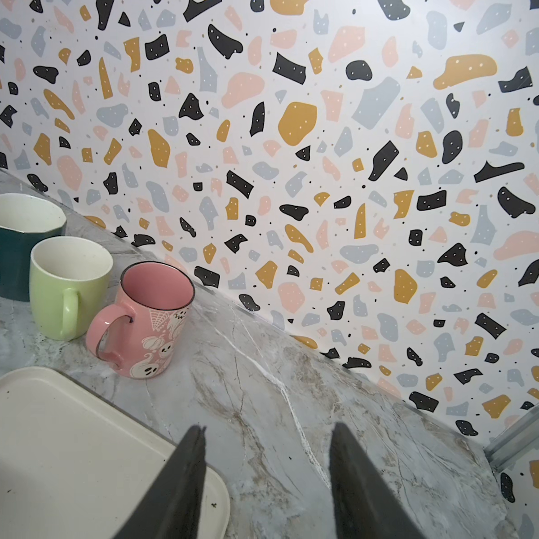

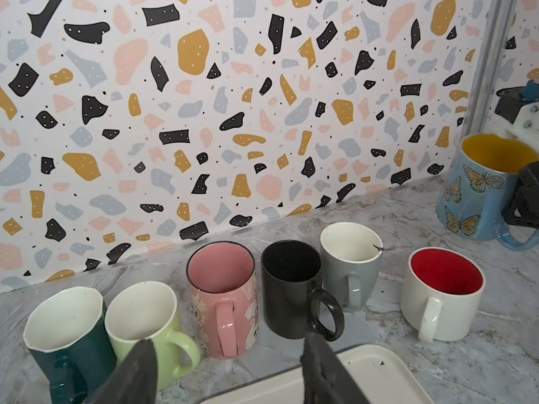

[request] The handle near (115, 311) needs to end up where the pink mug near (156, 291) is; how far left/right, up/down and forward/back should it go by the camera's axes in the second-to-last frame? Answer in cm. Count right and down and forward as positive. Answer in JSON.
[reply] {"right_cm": 0.9, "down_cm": -1.3, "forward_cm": 9.1}
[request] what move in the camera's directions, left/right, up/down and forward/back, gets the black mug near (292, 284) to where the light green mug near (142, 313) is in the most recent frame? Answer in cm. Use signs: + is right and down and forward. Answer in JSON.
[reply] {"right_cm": -19.2, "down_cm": 4.0, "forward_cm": 1.4}
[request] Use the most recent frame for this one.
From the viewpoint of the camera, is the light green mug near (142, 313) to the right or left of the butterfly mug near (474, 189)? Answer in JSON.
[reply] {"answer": "left"}
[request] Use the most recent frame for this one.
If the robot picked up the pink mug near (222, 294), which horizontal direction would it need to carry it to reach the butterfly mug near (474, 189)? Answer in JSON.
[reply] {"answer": "right"}
